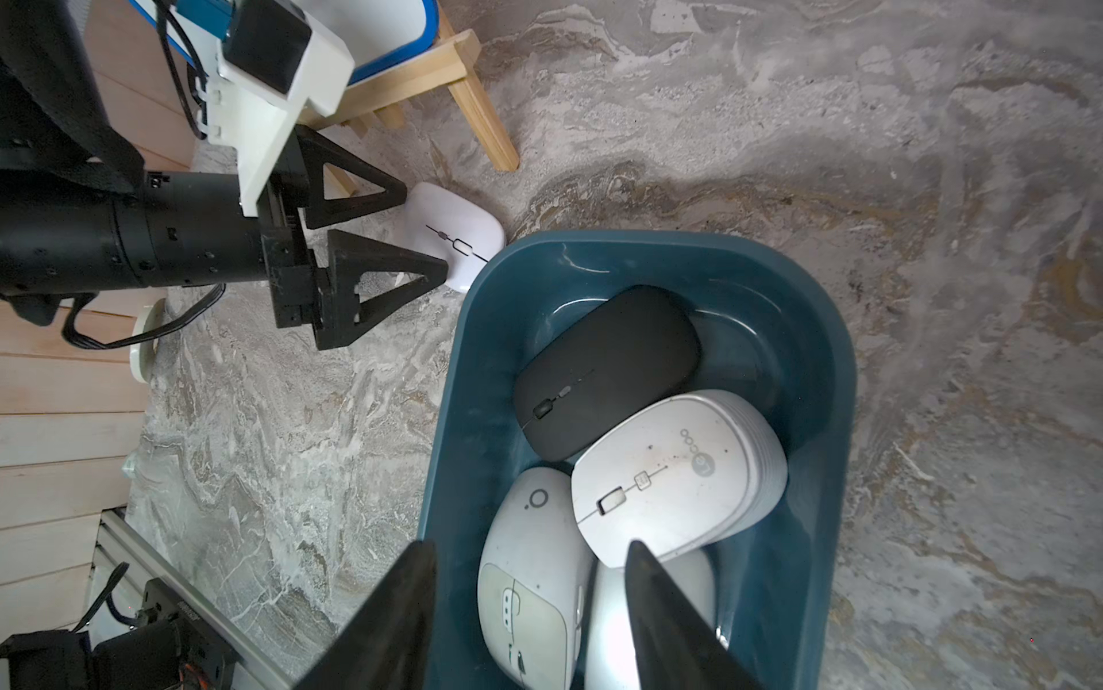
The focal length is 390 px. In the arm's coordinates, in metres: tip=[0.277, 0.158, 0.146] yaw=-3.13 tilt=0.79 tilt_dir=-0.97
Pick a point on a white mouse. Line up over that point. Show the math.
White mouse: pixel (674, 472)
Going straight down, the gripper lands at: (635, 491)
Error right in the image: about 0.018 m
Error up in the image: about 0.009 m
Image right, in the arm's axes = (cos(yaw), sin(yaw)) = (cos(-3.13), sin(-3.13)) = (-1.000, -0.012)
Image up, in the arm's axes = (-sin(yaw), cos(yaw)) = (0.012, -1.000)
Move = error right * image right + error up * image up = 0.018 * (-1.000, -0.012) + 0.009 * (0.012, -1.000) = (-0.018, -0.009) m
Target = tip + move = (0.277, 0.158) + (-0.018, -0.009) = (0.259, 0.149) m
Distance to move = sqrt((-0.018)^2 + (-0.009)^2) = 0.02012 m
Already lined up (within 0.02 m)? 0.02012 >= 0.02, so no
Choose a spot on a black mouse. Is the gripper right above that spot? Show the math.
Black mouse: pixel (609, 370)
Going straight down, the gripper lands at: (635, 491)
Error right in the image: about -0.015 m
Error up in the image: about 0.055 m
Image right, in the arm's axes = (cos(yaw), sin(yaw)) = (cos(-3.13), sin(-3.13)) = (-1.000, -0.012)
Image up, in the arm's axes = (-sin(yaw), cos(yaw)) = (0.012, -1.000)
Move = error right * image right + error up * image up = -0.015 * (-1.000, -0.012) + 0.055 * (0.012, -1.000) = (0.016, -0.055) m
Target = tip + move = (0.277, 0.158) + (0.016, -0.055) = (0.293, 0.103) m
Distance to move = sqrt(0.016^2 + (-0.055)^2) = 0.057 m
Lined up (within 0.02 m)? 0.057 >= 0.02, so no
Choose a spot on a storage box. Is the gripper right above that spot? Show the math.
Storage box: pixel (836, 358)
Going straight down, the gripper lands at: (635, 491)
Error right in the image: about 0.077 m
Error up in the image: about 0.051 m
Image right, in the arm's axes = (cos(yaw), sin(yaw)) = (cos(-3.13), sin(-3.13)) = (-1.000, -0.012)
Image up, in the arm's axes = (-sin(yaw), cos(yaw)) = (0.012, -1.000)
Move = error right * image right + error up * image up = 0.077 * (-1.000, -0.012) + 0.051 * (0.012, -1.000) = (-0.076, -0.052) m
Target = tip + move = (0.277, 0.158) + (-0.076, -0.052) = (0.201, 0.106) m
Distance to move = sqrt((-0.076)^2 + (-0.052)^2) = 0.092 m
Lined up (within 0.02 m)? 0.092 >= 0.02, so no
